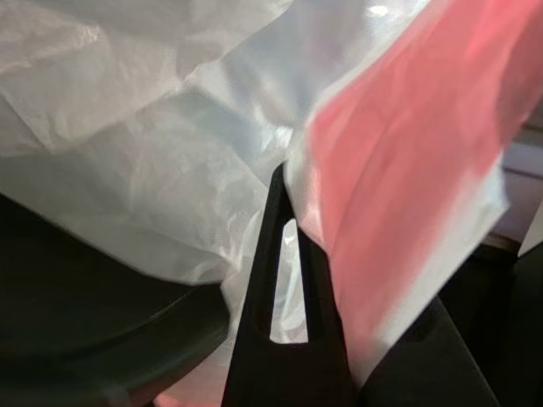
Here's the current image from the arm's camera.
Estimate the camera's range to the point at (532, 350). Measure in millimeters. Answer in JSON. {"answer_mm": 364}
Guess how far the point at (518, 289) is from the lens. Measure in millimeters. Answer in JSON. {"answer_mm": 390}
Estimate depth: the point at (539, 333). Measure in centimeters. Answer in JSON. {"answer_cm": 36.4}
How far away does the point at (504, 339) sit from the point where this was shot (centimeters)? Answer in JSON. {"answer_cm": 38.5}
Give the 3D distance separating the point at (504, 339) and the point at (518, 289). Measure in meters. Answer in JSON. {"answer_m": 0.035}
